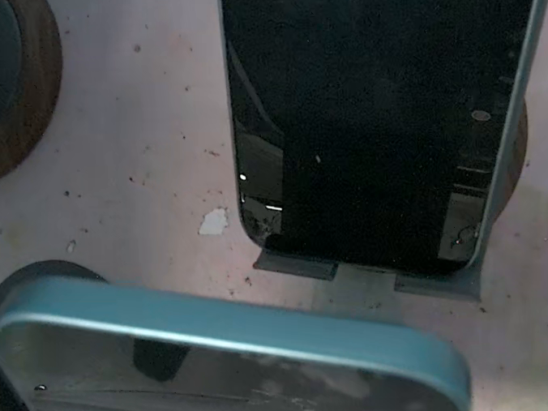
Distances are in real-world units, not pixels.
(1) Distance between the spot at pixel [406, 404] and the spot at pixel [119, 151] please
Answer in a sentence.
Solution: The spot at pixel [119, 151] lies at a distance from the spot at pixel [406, 404] of about 7.4 inches.
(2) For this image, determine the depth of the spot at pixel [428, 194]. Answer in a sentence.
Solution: The distance between the camera and the spot at pixel [428, 194] comes out to 5.8 inches.
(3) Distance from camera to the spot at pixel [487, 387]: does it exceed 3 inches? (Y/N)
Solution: Y.
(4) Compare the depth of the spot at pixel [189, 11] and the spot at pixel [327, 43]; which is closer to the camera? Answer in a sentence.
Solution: Of the spot at pixel [189, 11] and the spot at pixel [327, 43], the one in front from the camera's view is the spot at pixel [327, 43].
